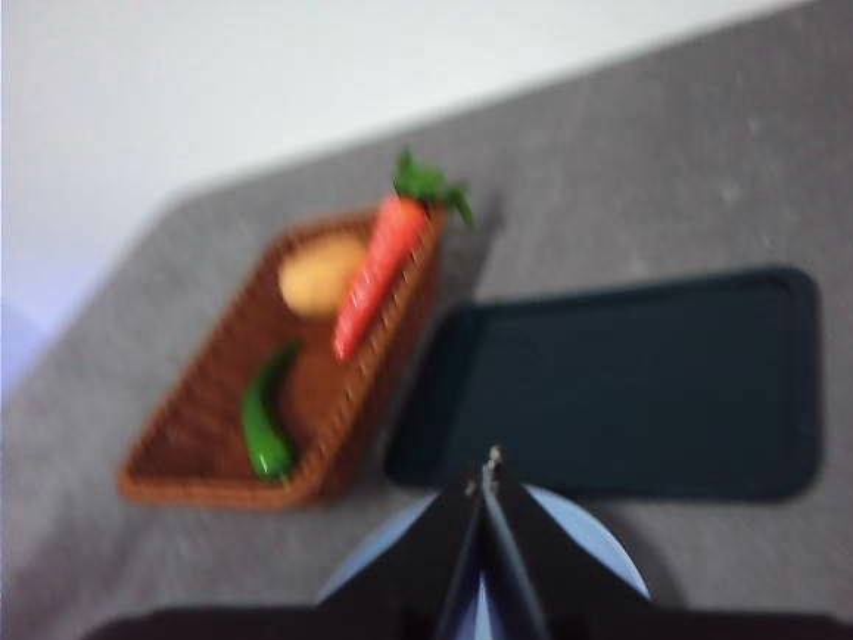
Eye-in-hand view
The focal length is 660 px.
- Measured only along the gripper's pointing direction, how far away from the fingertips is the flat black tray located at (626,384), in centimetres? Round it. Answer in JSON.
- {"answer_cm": 26}
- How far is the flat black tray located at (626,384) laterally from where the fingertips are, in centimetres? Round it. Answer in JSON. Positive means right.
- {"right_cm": 9}
